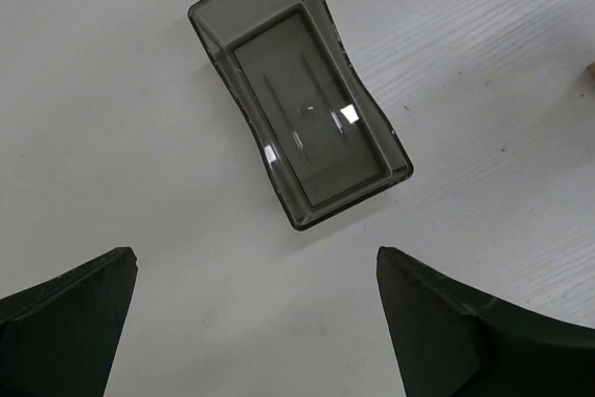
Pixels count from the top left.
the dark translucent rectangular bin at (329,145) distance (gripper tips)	0.180 m.
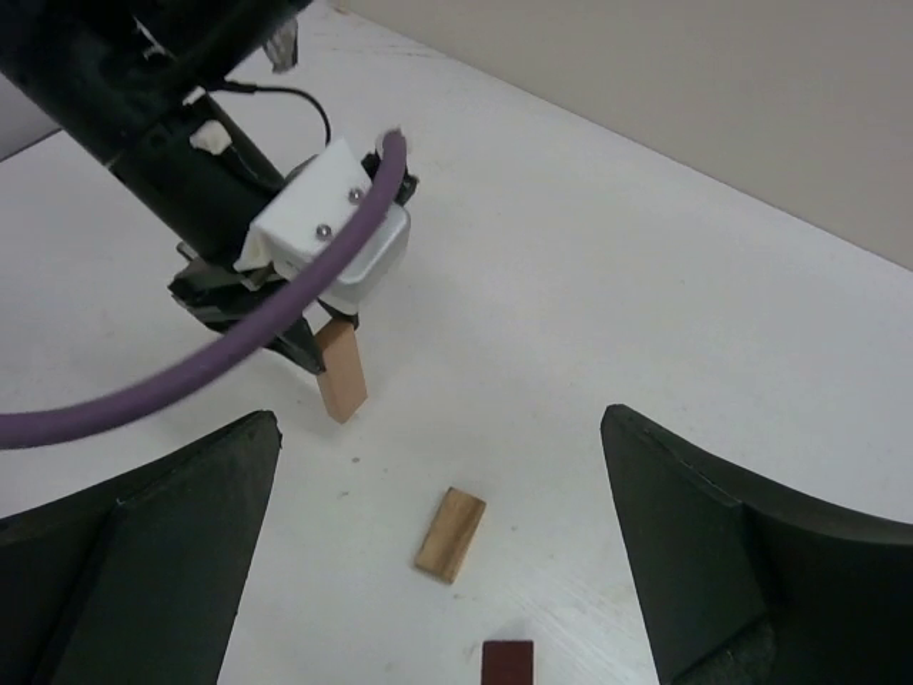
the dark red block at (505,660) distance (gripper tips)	0.275 m.
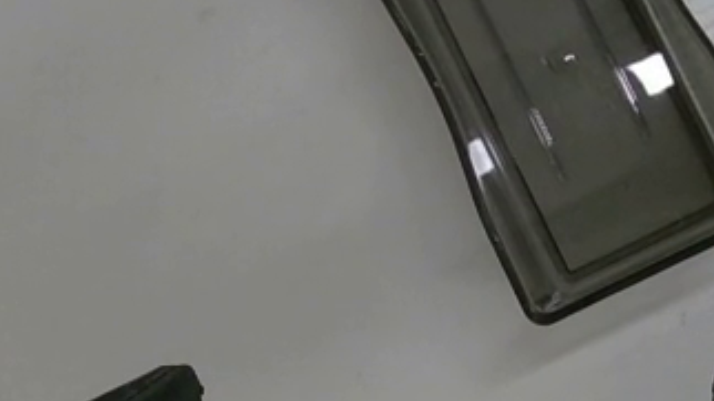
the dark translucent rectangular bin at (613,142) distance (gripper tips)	0.172 m.
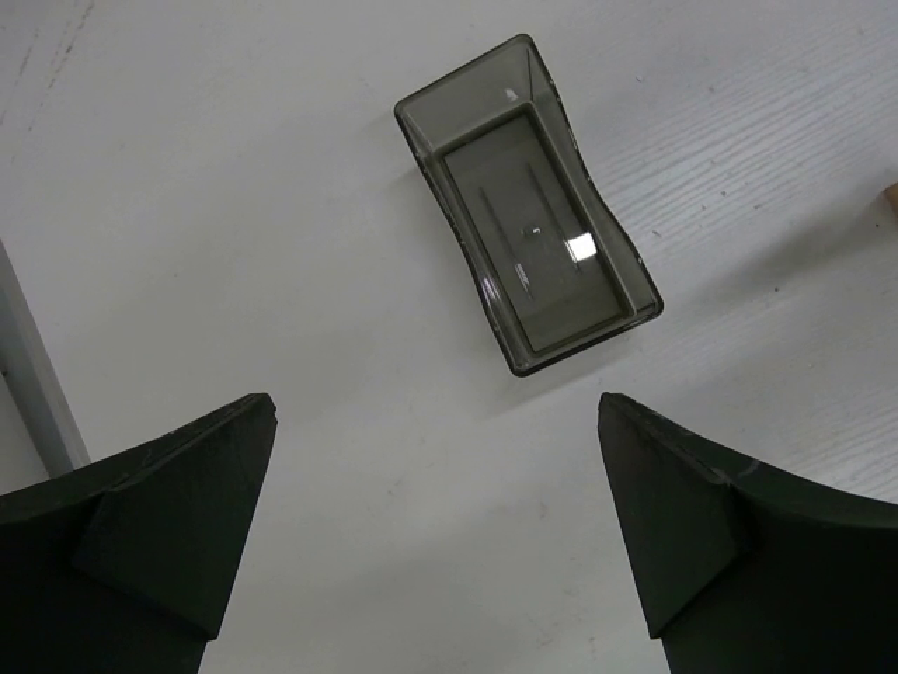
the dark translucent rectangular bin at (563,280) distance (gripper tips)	0.204 m.
